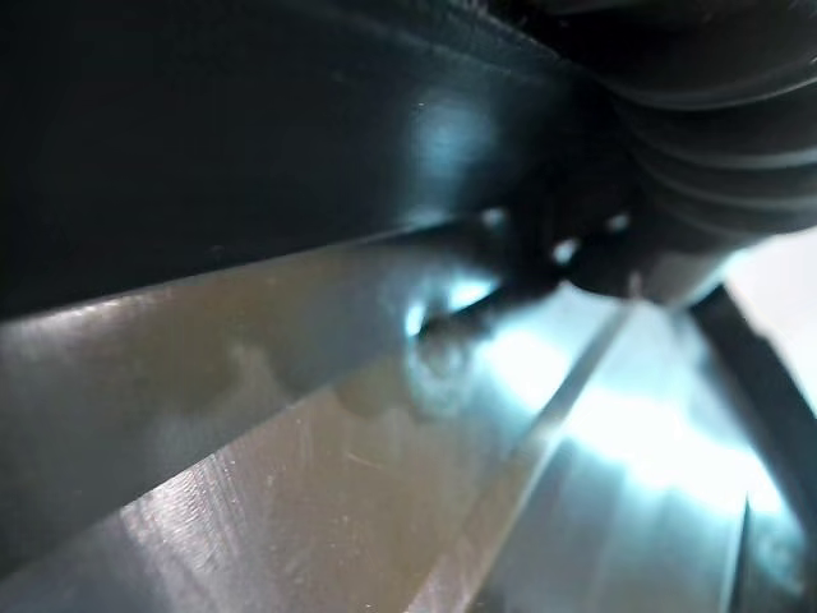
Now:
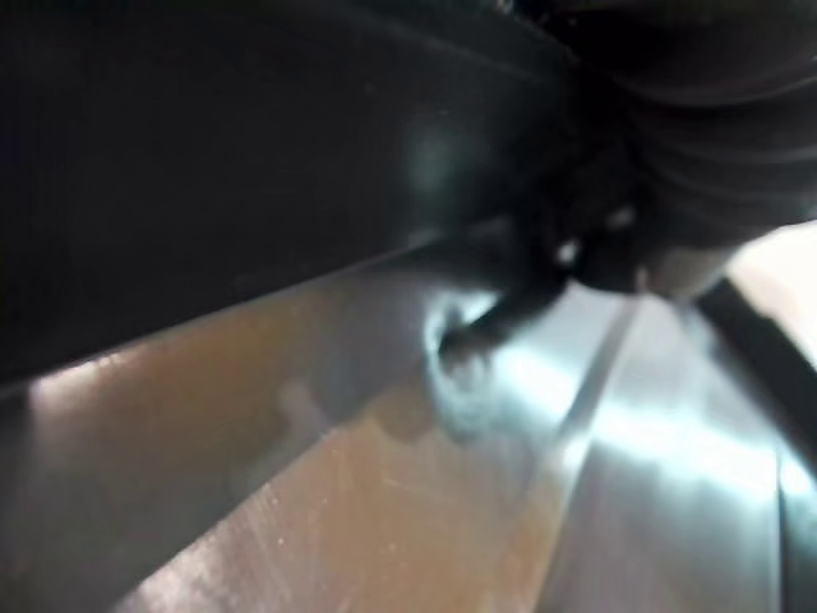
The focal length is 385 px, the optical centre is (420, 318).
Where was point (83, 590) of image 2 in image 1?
out of view
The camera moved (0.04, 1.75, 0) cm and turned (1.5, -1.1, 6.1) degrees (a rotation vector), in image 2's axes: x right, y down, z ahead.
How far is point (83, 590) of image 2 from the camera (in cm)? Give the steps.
In image 1: out of view, so can't triangulate
Depth ≈ 6.6 cm
